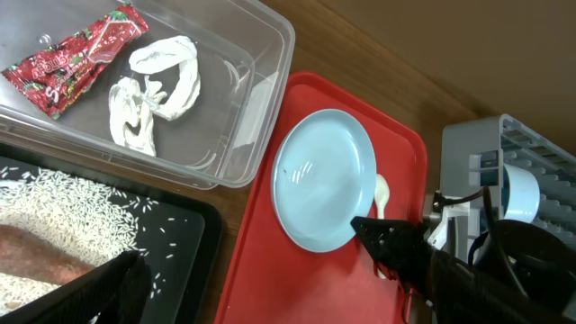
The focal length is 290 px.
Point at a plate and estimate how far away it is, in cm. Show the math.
Pixel: (325, 162)
Opposite edges: (324, 110), (324, 251)
Size in the image = 251 - 110 = 141 px
Physical size ~ 19.6 cm
Depth = focal length * physical size / size in the image = 290 * 19.6 / 141 = 40.3 cm
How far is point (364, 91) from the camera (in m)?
0.48
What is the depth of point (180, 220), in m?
0.32
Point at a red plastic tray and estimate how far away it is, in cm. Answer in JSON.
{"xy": [291, 284], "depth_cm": 37.1}
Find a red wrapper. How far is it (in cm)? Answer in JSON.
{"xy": [57, 73], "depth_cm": 27.5}
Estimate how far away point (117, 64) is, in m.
0.31
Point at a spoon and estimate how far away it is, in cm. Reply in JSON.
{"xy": [382, 189], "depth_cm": 46.0}
